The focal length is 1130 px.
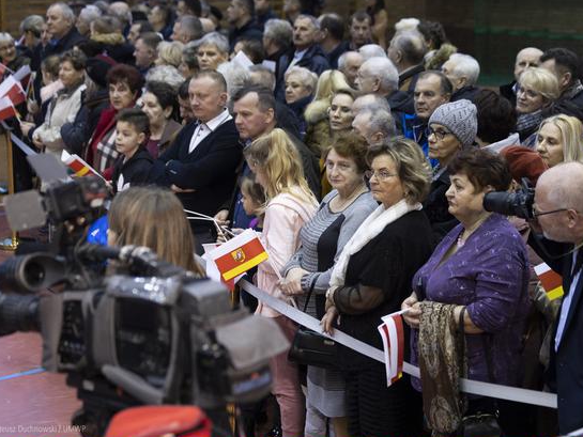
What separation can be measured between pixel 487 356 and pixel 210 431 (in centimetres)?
228

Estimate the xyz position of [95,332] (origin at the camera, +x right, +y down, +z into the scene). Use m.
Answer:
(-0.55, 0.32, 3.18)

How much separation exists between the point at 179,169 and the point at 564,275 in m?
3.12

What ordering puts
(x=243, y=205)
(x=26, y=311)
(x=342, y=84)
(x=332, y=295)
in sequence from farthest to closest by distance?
(x=342, y=84)
(x=243, y=205)
(x=332, y=295)
(x=26, y=311)

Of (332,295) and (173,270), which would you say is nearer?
(173,270)

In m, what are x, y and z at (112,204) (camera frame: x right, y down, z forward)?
(-0.64, -0.05, 4.07)

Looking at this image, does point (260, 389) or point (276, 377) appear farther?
point (276, 377)

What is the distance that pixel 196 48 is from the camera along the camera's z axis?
413 inches

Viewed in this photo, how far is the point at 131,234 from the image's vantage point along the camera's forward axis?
3.95m

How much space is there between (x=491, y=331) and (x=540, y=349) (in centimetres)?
36

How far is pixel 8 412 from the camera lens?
21.9 ft

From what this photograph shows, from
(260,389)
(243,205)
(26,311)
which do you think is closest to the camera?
(260,389)

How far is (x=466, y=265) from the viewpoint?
490 cm

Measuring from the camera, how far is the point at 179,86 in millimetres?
8635

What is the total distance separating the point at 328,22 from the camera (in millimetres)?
12685

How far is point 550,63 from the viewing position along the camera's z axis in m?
7.91

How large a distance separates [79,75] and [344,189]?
4.87 m

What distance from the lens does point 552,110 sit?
7107mm

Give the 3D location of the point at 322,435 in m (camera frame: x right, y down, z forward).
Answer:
(0.16, 1.11, 5.75)

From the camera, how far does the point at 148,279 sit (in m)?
3.06

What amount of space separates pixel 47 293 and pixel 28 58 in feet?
35.5

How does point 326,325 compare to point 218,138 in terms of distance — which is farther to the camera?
point 218,138

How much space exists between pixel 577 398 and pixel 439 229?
157cm
